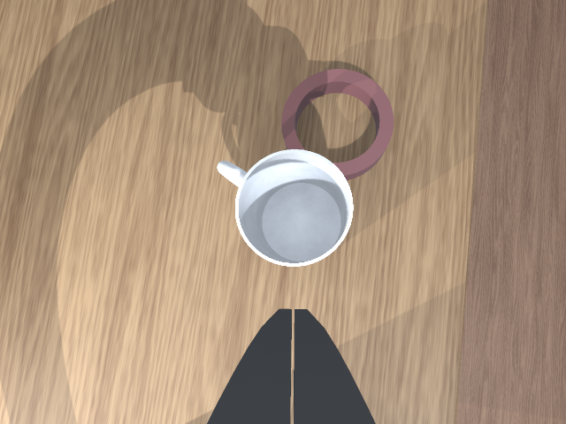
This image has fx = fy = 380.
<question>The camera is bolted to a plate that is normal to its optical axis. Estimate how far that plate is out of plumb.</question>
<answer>81°</answer>
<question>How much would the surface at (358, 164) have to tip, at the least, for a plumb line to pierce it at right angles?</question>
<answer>1°</answer>
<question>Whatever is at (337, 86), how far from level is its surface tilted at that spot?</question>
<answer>89°</answer>
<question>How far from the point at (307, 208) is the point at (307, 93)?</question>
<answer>106 millimeters</answer>
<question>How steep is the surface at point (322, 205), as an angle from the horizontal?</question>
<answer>0°</answer>
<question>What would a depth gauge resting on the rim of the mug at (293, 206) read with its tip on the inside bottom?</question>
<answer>99 millimeters</answer>
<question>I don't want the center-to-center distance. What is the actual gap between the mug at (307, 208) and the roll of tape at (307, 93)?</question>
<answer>6 millimeters</answer>
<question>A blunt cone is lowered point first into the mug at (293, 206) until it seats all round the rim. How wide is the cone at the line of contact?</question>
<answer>75 millimeters</answer>
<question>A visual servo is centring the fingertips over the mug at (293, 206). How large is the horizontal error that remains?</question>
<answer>59 millimeters</answer>
